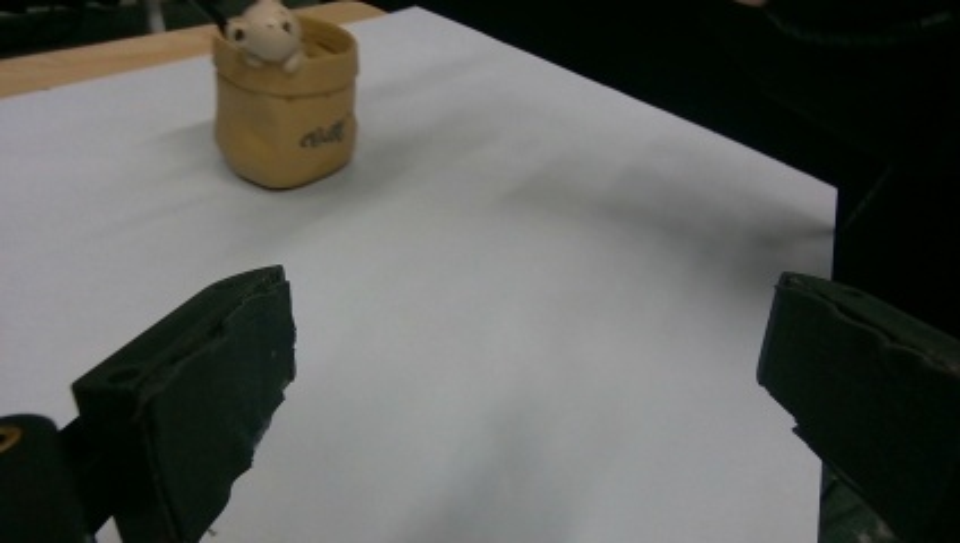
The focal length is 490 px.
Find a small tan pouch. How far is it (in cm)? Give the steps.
Pixel: (284, 134)
Opposite edges: (218, 101), (354, 101)
Apparent span = 354 − 218 = 136 px
Actual span ≈ 7.5 cm
Depth = focal length × actual span / apparent span = 490 × 7.5 / 136 = 27.0 cm
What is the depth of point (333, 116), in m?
0.29
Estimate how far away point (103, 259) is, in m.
0.23
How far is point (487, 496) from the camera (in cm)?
19.1
